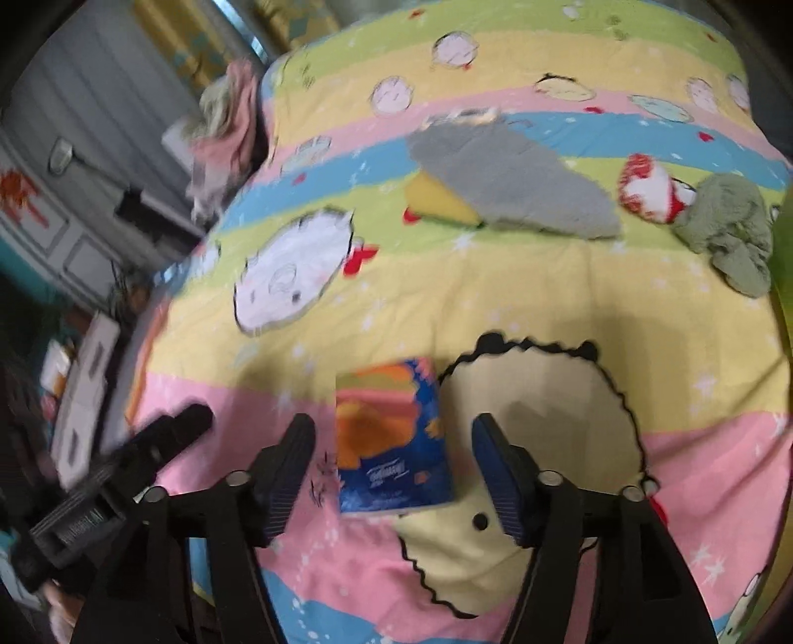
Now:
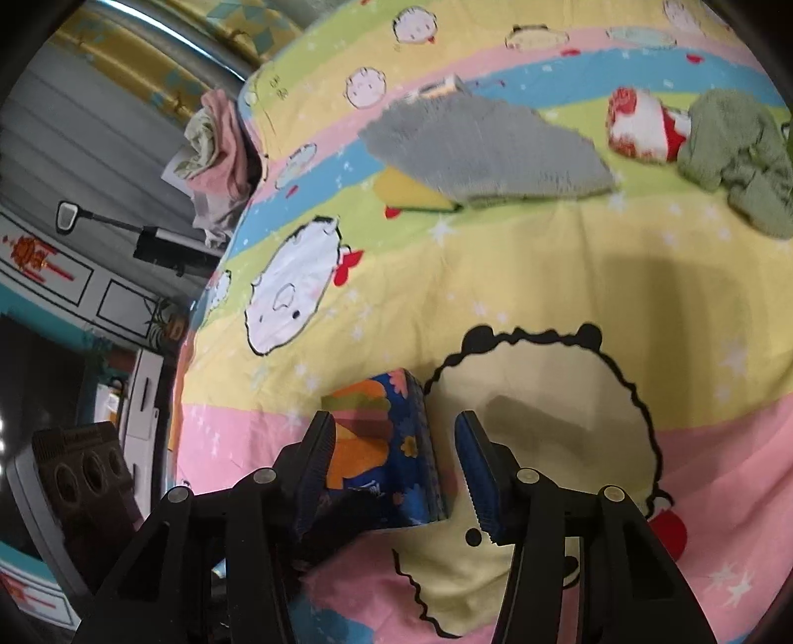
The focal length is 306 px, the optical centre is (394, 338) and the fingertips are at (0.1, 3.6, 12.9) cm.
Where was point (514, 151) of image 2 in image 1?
[545, 187]
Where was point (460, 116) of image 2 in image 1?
[500, 145]
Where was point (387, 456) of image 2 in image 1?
[412, 435]
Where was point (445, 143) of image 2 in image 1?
[485, 167]
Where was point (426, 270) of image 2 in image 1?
[445, 275]
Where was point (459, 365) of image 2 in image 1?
[472, 363]
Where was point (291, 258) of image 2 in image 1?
[295, 242]
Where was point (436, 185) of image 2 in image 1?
[472, 200]
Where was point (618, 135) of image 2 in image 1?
[630, 194]
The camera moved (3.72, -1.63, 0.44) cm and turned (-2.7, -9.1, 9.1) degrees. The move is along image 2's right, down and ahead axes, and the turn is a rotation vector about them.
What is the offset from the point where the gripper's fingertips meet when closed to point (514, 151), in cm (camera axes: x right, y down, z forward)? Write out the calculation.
Same point in image 1: (545, 187)
Lens distortion: too large to triangulate
Estimated depth ≈ 13.6 cm
Right of the camera ≈ 6.6 cm
Down from the camera ≈ -10.4 cm
Offset = (right, down, depth) - fingertips = (6.6, -10.4, 13.6) - (0.1, 3.6, 12.9) = (6.5, -14.0, 0.7) cm
Would closing now pinch that exact spot? no
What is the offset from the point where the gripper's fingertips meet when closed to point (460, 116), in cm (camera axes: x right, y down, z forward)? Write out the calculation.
Same point in image 1: (500, 145)
Lens distortion: too large to triangulate
Estimated depth ≈ 15.3 cm
Right of the camera ≈ 4.2 cm
Down from the camera ≈ -14.1 cm
Offset = (right, down, depth) - fingertips = (4.2, -14.1, 15.3) - (0.1, 3.6, 12.9) = (4.1, -17.7, 2.4) cm
Would closing now pinch that exact spot? no
